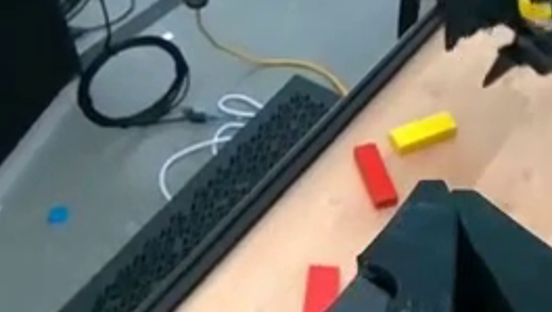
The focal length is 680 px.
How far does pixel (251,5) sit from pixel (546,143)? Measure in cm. Pixel (251,5) lies at a distance from pixel (546,143) of about 165.7 centimetres.
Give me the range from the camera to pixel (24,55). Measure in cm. Pixel (24,55) sits 179.9 centimetres from the camera.
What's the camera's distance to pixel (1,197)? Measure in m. The camera sees pixel (1,197) at a depth of 1.823 metres.
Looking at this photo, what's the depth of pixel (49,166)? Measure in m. The camera is separated from pixel (49,166) by 1.880 metres.
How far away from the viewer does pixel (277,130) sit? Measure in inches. Measured from the camera, pixel (277,130) is 45.2 inches away.
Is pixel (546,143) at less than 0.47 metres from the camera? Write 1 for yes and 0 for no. 0
